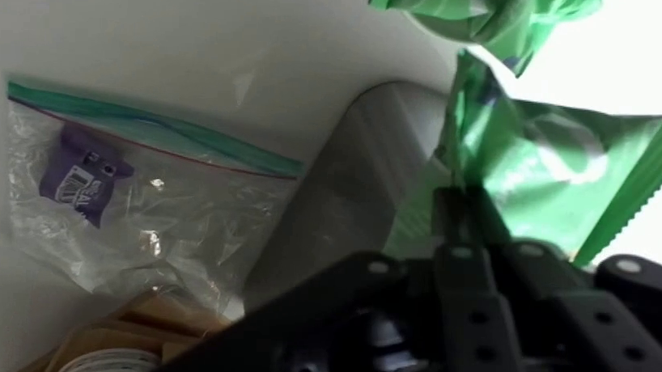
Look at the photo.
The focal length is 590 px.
| depth to the green snack packet at (574,169) (cm) | 15.8 |
| more distant: the spot at (660,353) or the spot at (40,90) | spot at (40,90) |
| distance from the green snack packet at (574,169) to the spot at (643,99) (cm) | 34.8 |
| more distant: the spot at (643,99) or the spot at (17,187) | spot at (643,99) |
| closest to lens, the spot at (276,316) or the spot at (20,171) | spot at (276,316) |
| Distance (the spot at (40,90), the spot at (20,171)) (cm) | 6.2 |
| the spot at (312,93) depth (cm) | 39.0 |
| point-to-point distance the spot at (660,353)–the spot at (312,93) (cm) | 32.0 |
